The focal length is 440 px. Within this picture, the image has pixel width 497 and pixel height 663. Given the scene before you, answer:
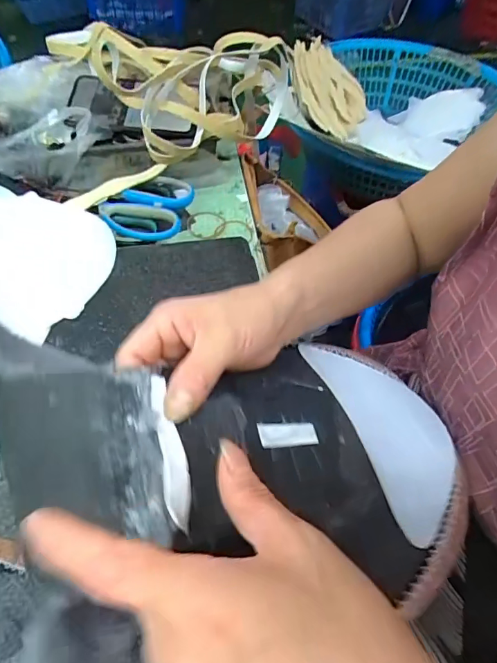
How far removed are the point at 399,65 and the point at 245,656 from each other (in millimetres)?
1188

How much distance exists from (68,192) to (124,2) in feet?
6.974

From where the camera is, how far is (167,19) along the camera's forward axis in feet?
6.929

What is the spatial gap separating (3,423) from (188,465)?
10.0 centimetres

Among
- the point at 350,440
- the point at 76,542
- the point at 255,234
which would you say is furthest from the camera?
the point at 255,234

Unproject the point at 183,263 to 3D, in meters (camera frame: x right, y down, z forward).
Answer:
(-0.065, -0.068, 0.439)

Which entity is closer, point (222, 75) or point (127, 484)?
point (127, 484)

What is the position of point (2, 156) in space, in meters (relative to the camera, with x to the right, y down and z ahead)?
(-0.255, -0.182, 0.455)

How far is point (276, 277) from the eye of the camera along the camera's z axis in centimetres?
30.1

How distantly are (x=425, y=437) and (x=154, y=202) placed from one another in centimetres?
36.1

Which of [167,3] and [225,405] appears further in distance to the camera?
[167,3]

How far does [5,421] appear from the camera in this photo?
22.4cm

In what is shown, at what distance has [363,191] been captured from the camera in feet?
2.916

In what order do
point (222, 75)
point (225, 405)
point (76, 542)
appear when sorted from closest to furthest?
1. point (76, 542)
2. point (225, 405)
3. point (222, 75)

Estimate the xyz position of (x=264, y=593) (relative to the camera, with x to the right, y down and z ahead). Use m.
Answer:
(0.005, 0.084, 0.141)

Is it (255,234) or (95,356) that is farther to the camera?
(255,234)

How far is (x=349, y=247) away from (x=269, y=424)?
0.166 meters

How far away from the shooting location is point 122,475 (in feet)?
0.645

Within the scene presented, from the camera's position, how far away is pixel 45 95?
52.5 cm

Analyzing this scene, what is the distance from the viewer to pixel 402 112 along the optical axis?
1.051 meters

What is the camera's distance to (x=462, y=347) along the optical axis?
299 mm

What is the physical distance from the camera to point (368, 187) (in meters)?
0.859

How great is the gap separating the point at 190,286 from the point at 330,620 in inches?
12.87
